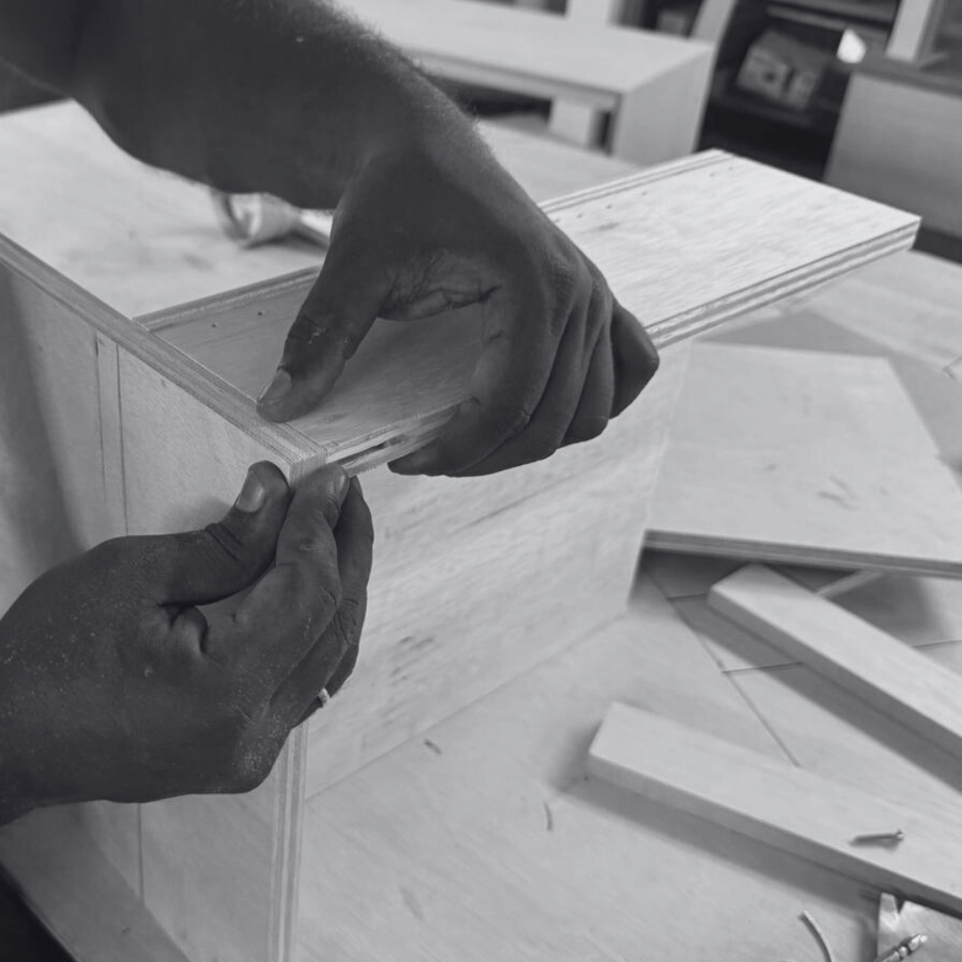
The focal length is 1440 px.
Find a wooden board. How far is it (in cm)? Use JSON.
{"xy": [614, 240], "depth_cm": 77.9}
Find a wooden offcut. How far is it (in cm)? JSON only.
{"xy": [811, 468], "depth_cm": 92.1}
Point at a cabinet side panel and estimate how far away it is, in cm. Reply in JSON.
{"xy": [36, 462], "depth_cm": 72.8}
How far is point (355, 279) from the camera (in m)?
0.62
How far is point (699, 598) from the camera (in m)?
0.89
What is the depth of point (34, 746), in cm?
56.7
